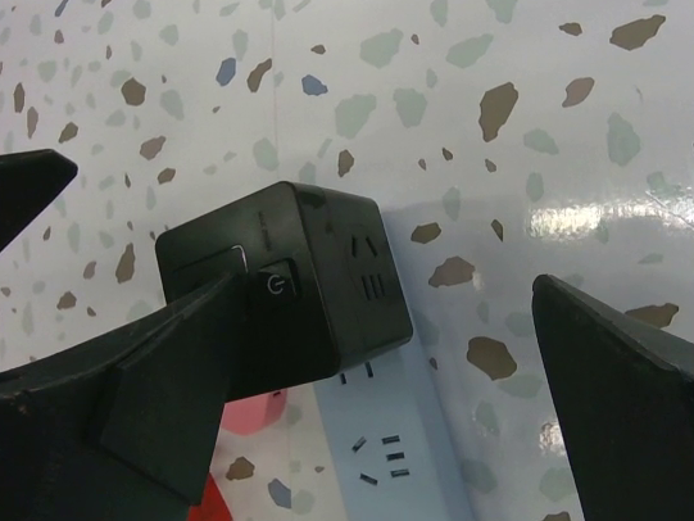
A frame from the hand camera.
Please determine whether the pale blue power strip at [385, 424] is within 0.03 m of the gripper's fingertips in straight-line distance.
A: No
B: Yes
A
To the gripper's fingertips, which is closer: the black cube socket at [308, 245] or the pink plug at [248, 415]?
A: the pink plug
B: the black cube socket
B
